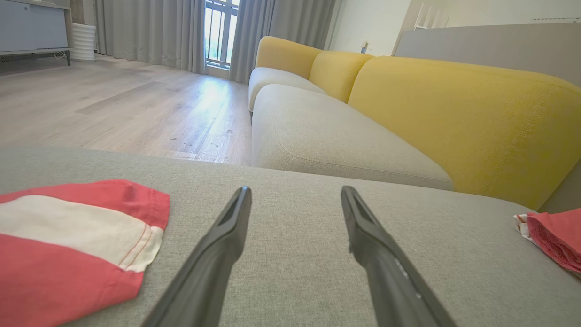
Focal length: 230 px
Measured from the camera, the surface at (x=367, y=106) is 1.337 meters away.
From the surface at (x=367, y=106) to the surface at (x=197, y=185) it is 1.254 meters.
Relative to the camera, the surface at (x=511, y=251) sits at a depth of 0.279 meters.
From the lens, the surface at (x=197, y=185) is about 0.271 meters away.
